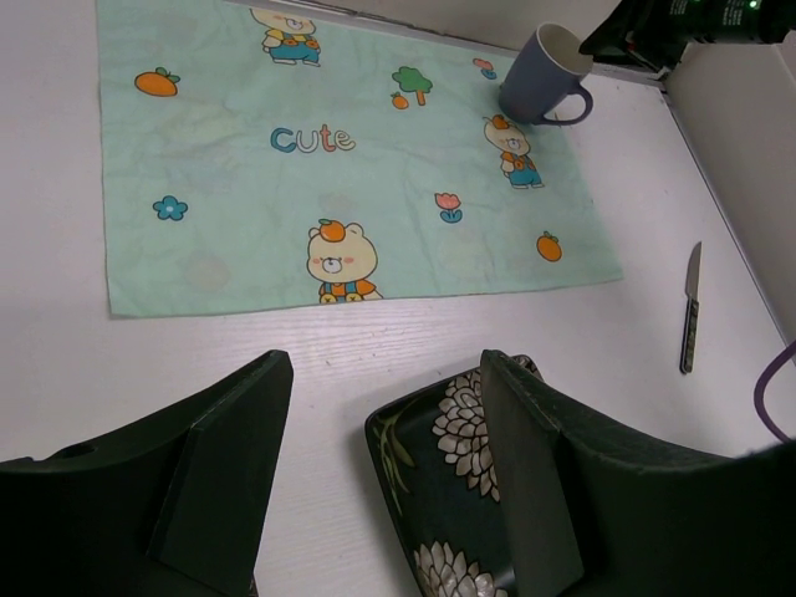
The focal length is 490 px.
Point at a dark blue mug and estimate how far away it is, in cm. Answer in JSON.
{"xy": [549, 71], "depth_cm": 56.7}
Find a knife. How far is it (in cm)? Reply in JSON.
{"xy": [692, 279], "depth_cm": 67.0}
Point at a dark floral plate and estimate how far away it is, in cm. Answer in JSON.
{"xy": [427, 438], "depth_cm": 41.7}
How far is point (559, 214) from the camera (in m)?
0.609
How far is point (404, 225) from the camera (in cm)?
50.6
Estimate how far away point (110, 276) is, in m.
0.374
